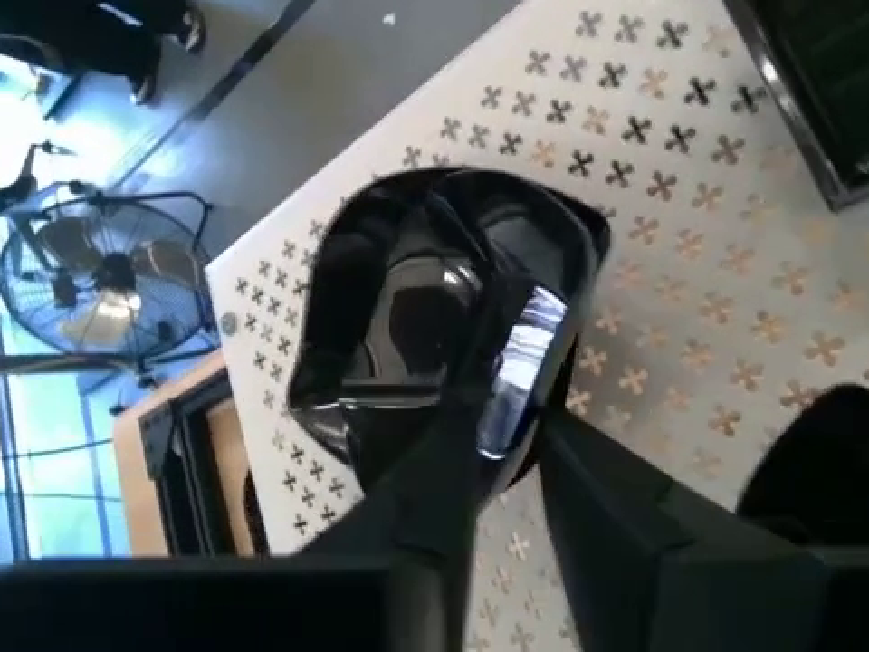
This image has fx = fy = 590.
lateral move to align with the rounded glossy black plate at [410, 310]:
Left: 21mm.
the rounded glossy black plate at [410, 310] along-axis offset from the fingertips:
20mm.
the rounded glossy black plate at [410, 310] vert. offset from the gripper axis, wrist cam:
Up: 16mm.
